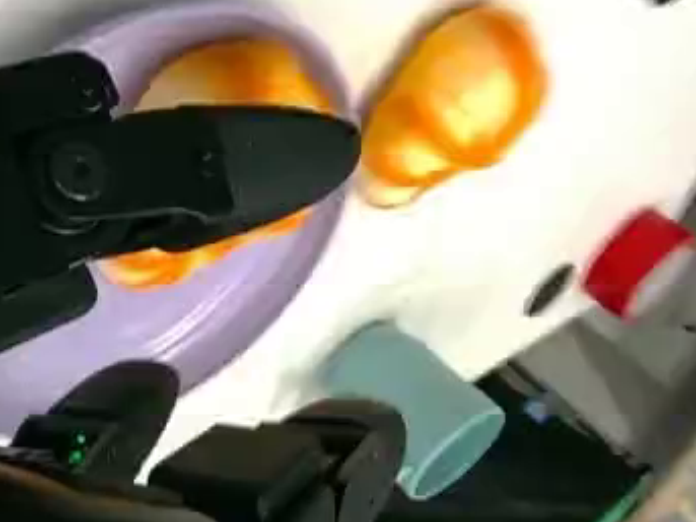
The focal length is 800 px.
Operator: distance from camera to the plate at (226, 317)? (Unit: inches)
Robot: About 14.8 in from the camera.
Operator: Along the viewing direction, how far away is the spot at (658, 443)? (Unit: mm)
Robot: Its depth is about 2100 mm.
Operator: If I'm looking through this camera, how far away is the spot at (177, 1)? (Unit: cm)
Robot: 26.9 cm, roughly.
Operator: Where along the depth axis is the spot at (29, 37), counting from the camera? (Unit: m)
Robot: Somewhere near 0.239 m.
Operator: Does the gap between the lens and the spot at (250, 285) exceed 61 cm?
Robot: no
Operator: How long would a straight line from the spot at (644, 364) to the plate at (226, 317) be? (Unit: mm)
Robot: Approximately 1941 mm.
